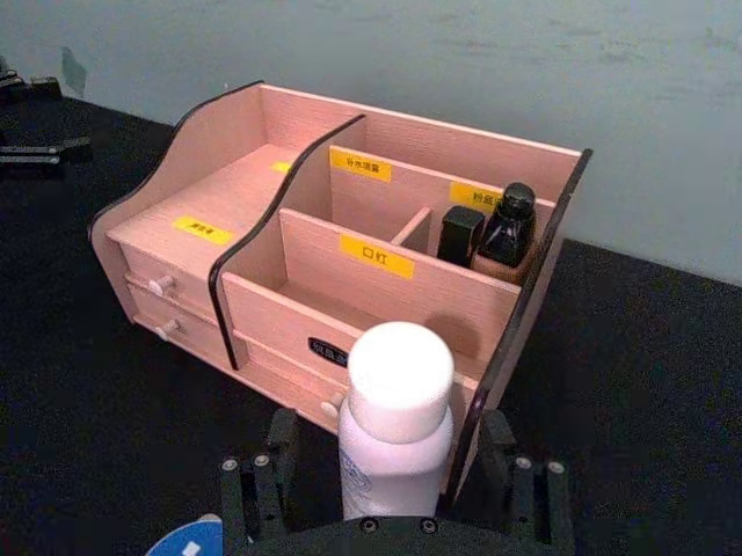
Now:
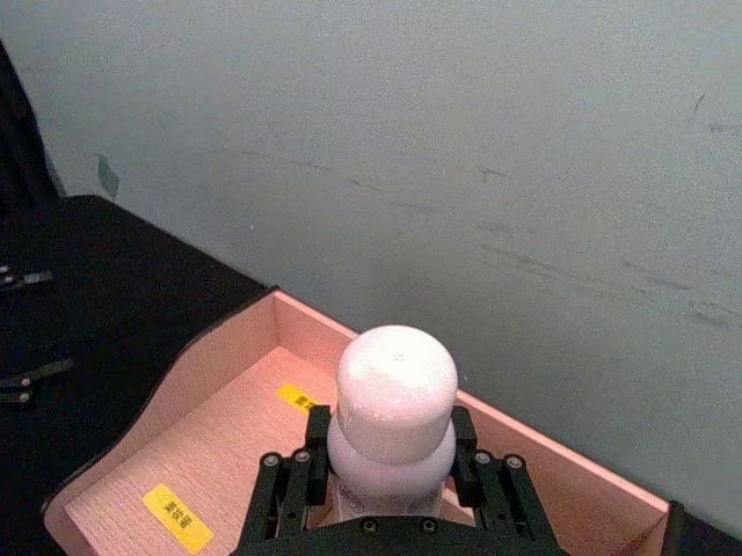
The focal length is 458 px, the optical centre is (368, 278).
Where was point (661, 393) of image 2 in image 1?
[586, 142]
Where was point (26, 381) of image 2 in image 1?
[53, 150]
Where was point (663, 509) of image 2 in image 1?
[577, 154]
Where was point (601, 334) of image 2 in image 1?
[536, 99]
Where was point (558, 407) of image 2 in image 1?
hidden
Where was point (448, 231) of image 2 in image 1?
[404, 33]
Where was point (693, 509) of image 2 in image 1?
[617, 249]
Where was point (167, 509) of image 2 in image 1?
[193, 226]
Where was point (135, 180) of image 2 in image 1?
[101, 65]
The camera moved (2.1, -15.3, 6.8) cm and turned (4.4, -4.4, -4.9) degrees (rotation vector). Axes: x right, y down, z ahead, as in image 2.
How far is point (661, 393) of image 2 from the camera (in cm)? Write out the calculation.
Same point in image 1: (586, 142)
Lens distortion: small
With the camera's turn undone = (586, 142) rotated by (-4.4, 4.4, 4.9) degrees = (636, 196)
Parallax in y = 196 - 393 = -197 px
Pixels from centre = 196 - 278 = -82 px
Depth = (focal length × move down - pixels from centre × move ahead) / parallax = (458 × (-15.3) - (-82) × 6.8) / (-197) = (-7007.4 - (-557.6)) / (-197) = -6449.8 / (-197) = 32.7 cm
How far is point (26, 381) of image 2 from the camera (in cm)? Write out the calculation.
Same point in image 1: (53, 150)
Lens distortion: small
With the camera's turn undone = (53, 150) rotated by (-4.4, 4.4, 4.9) degrees = (117, 169)
Parallax in y = 169 - 381 = -212 px
Pixels from centre = 169 - 278 = -109 px
Depth = (focal length × move down - pixels from centre × move ahead) / parallax = (458 × (-15.3) - (-109) × 6.8) / (-212) = (-7007.4 - (-741.2)) / (-212) = -6266.2 / (-212) = 29.6 cm
